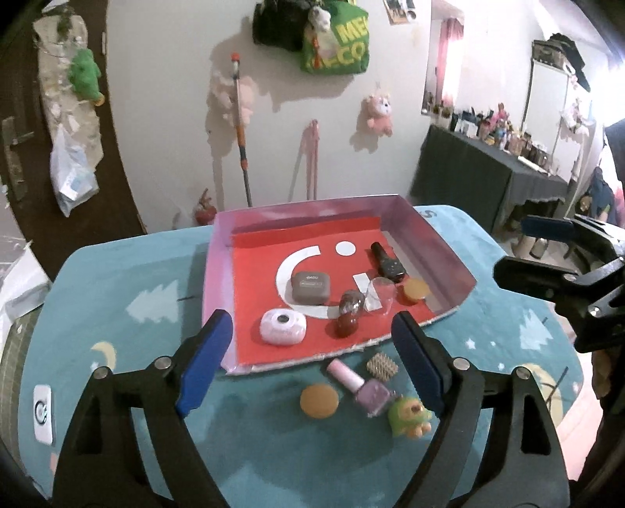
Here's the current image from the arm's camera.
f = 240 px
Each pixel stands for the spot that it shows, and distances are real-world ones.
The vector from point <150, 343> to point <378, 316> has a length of 30 cm.
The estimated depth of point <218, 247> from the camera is 33 cm.
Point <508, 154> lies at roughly 106 cm from the camera.
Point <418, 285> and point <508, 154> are 148 cm apart.
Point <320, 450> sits 17 cm from the camera.
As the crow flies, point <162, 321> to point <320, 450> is 25 cm.
